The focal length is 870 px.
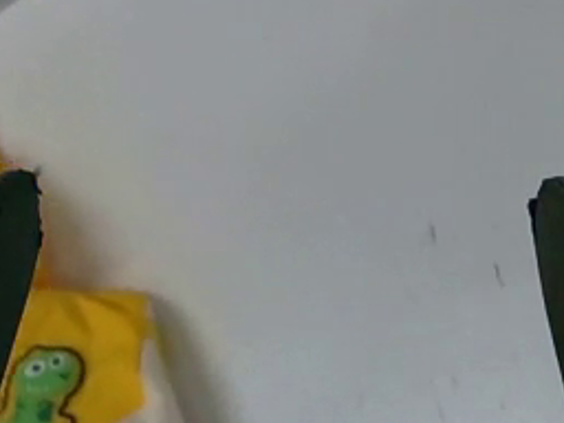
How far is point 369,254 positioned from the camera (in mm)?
429

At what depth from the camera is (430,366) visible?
40.0cm

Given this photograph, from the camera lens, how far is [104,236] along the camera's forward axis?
1.719ft

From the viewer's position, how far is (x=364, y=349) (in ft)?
1.37

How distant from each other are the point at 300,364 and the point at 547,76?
0.18 metres

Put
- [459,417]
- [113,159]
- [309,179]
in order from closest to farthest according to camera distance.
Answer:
1. [459,417]
2. [309,179]
3. [113,159]

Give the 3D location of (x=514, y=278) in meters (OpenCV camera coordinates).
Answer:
(0.103, 0.029, 0.387)

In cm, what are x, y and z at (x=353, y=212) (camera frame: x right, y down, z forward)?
(3.6, 0.0, 43.8)

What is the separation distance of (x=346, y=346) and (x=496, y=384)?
7.5 cm

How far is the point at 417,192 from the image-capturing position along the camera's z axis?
422 mm

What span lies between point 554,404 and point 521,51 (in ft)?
0.53

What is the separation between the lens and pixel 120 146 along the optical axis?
0.54 metres

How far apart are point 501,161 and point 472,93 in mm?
39

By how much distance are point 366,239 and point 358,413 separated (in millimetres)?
81

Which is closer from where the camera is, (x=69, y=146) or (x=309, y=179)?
(x=309, y=179)

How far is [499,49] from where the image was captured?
41.5 cm

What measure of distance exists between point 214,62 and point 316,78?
73 mm

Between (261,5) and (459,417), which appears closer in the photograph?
(459,417)

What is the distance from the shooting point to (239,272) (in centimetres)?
46.7

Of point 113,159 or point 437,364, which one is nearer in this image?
point 437,364

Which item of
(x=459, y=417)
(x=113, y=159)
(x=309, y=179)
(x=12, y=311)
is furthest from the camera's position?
(x=113, y=159)

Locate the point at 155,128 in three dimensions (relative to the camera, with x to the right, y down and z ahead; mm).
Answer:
(-76, -50, 523)

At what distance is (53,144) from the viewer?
0.57m
